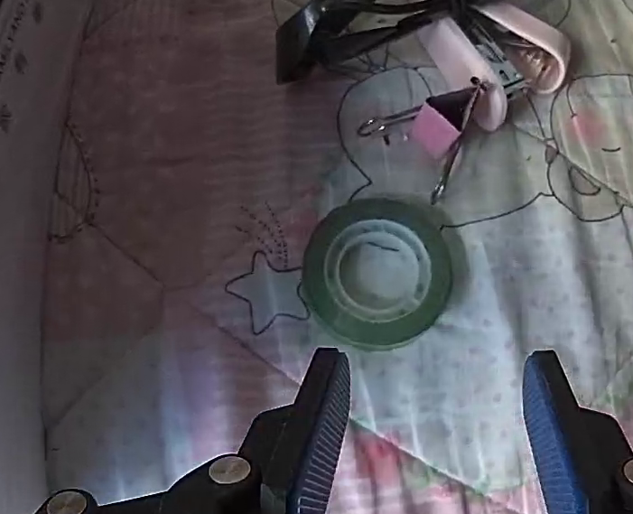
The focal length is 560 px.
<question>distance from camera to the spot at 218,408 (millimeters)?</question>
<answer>169 mm</answer>
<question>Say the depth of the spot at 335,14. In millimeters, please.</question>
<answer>162 mm</answer>
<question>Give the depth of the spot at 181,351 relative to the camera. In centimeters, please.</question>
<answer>17.5 cm</answer>
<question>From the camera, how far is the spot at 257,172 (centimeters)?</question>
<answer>19.0 cm</answer>
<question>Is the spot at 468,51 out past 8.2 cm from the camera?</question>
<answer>yes</answer>
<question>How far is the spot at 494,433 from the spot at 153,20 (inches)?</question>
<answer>8.0 in</answer>
